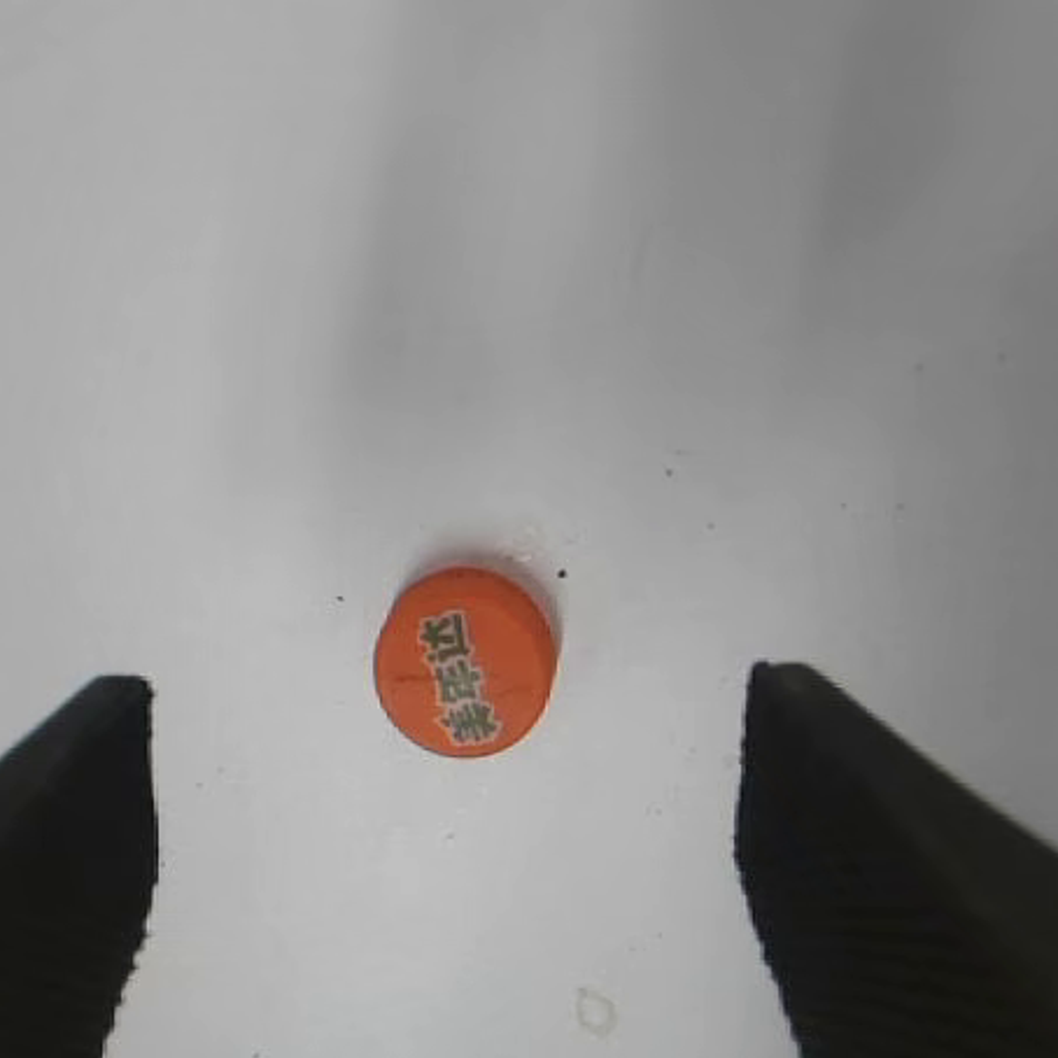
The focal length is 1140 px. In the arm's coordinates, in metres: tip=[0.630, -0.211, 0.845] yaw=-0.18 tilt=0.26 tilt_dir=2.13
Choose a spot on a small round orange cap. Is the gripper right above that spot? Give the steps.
Small round orange cap: at (464, 658)
Going straight down, the gripper lands at: (510, 588)
Error right in the picture: about -0.006 m
Error up in the picture: about -0.010 m
Picture right, in the arm's axes = (cos(yaw), sin(yaw)) = (cos(-0.18), sin(-0.18)) = (0.984, -0.179)
Picture up, in the arm's axes = (-sin(yaw), cos(yaw)) = (0.179, 0.984)
Move = error right * picture right + error up * picture up = -0.006 * (0.984, -0.179) + (-0.010) * (0.179, 0.984) = (-0.008, -0.009) m
New position = tip + move = (0.630, -0.211) + (-0.008, -0.009) = (0.622, -0.220) m
Length of the move = sqrt((-0.008)^2 + (-0.009)^2) = 0.012 m
Lined up (within 0.02 m)? 0.012 < 0.02, so yes
